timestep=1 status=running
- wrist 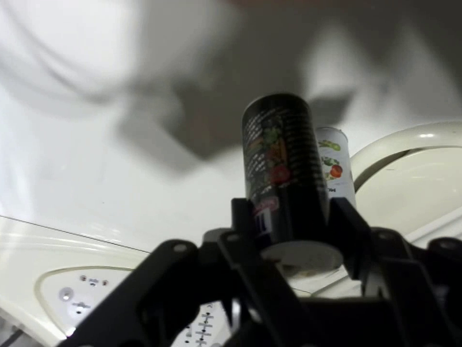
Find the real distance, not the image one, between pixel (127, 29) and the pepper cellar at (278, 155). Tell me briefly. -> About 15.2 centimetres apart.
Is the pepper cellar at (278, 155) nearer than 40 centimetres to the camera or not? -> Yes.
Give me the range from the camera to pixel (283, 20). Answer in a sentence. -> I'd estimate 23.6 centimetres.
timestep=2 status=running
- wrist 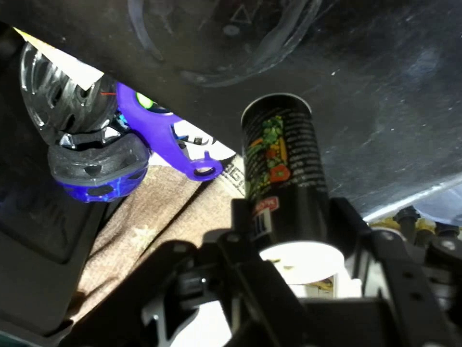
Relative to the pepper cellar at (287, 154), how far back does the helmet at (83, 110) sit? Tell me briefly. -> 52.7 centimetres more distance.
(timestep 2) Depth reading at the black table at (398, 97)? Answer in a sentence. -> The camera is 24.2 centimetres from the black table at (398, 97).
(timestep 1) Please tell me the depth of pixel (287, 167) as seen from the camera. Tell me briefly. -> 17.0 centimetres from the camera.
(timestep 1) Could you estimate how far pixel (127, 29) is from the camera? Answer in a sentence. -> It's about 24.9 centimetres away.
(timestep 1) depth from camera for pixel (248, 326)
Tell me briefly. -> Estimated at 8.7 centimetres.
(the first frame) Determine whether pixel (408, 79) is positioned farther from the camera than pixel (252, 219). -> Yes.
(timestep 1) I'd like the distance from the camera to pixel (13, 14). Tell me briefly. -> Looks like 24.6 centimetres.
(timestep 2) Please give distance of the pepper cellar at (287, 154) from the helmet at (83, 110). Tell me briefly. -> Roughly 62.6 centimetres.
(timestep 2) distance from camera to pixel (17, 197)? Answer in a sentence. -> It's roughly 72.2 centimetres from the lens.
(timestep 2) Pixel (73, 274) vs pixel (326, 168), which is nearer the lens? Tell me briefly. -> Looks like pixel (326, 168).
